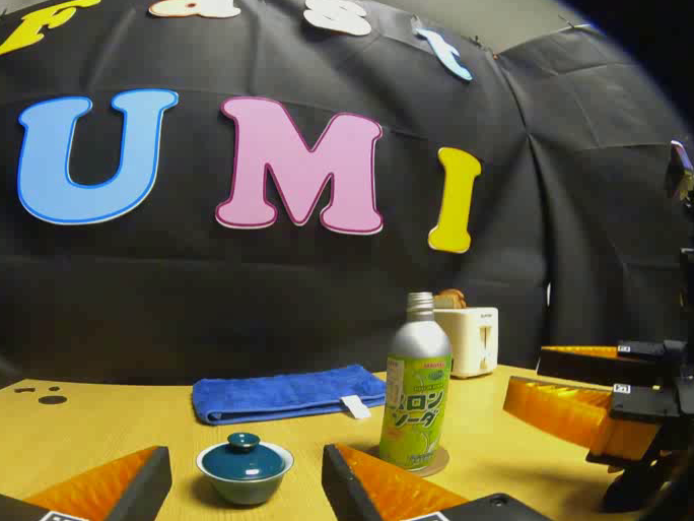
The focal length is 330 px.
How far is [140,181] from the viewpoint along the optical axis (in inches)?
19.56

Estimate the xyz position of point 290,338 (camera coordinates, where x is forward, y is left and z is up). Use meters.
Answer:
(0.627, 0.109, -0.175)

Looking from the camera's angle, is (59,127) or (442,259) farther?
(442,259)

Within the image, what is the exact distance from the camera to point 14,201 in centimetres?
36.2

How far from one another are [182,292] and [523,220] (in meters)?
0.99

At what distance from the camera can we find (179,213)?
0.54 m

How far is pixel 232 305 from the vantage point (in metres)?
0.58

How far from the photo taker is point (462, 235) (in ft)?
2.73

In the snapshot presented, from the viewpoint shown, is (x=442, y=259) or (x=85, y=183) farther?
(x=442, y=259)

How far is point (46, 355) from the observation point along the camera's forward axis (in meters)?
0.40

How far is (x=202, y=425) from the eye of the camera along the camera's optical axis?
13.84 inches

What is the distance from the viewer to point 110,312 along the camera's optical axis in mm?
473

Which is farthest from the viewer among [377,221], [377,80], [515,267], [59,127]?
[515,267]

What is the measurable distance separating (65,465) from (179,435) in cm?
15.9

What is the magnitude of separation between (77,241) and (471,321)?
2.604ft

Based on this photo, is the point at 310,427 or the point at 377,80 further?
the point at 377,80

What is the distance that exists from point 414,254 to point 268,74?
1.935 feet

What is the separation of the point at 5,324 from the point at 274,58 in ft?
3.01

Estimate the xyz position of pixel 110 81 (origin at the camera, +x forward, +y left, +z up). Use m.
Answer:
(0.462, 0.446, 0.468)

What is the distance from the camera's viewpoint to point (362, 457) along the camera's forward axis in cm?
12.3

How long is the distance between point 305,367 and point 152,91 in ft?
2.42

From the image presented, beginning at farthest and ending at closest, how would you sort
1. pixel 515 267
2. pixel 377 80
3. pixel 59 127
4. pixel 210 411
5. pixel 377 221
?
1. pixel 515 267
2. pixel 377 80
3. pixel 377 221
4. pixel 59 127
5. pixel 210 411

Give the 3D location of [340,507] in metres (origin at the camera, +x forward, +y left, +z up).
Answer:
(0.096, -0.006, -0.108)
